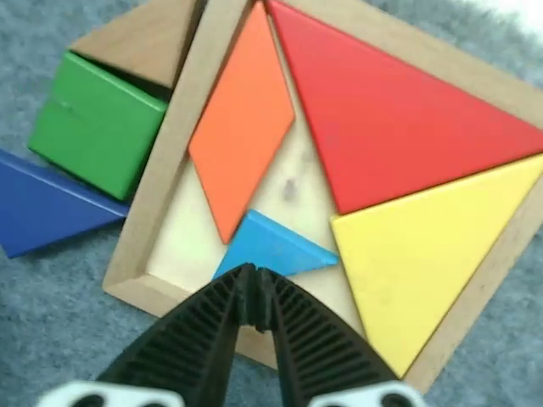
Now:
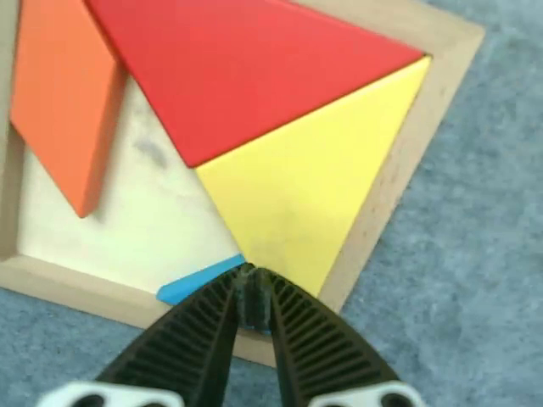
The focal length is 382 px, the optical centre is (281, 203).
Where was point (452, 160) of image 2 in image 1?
out of view
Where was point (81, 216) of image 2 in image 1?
[224, 243]
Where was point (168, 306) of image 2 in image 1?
hidden
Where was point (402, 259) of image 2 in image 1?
[504, 314]
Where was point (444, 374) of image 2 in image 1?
out of view
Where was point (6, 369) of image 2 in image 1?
hidden
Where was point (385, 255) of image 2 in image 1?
[489, 309]
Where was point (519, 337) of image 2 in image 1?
out of view
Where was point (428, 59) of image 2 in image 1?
out of view
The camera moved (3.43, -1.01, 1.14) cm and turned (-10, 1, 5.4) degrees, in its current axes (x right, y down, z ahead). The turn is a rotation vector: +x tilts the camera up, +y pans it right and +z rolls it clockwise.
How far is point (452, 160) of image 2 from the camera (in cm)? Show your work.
Match in image 1: out of view, so can't triangulate
Depth ≈ 10.2 cm
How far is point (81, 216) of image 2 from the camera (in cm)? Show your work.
Match in image 1: (224, 243)
Lens distortion: small
Without the rotation = (224, 243) rotated by (10, -1, -5.4) degrees = (218, 182)
Parallax in x = 218 − 81 = 137 px
Pixels from centre = 218 − 281 = -63 px
Depth = (focal length × move right − pixels from centre × move ahead) / parallax = (382 × 3.43 − (-63) × 1.14) / 137 = (1310.26 − (-71.82)) / 137 = 1382.08 / 137 = 10.1 cm
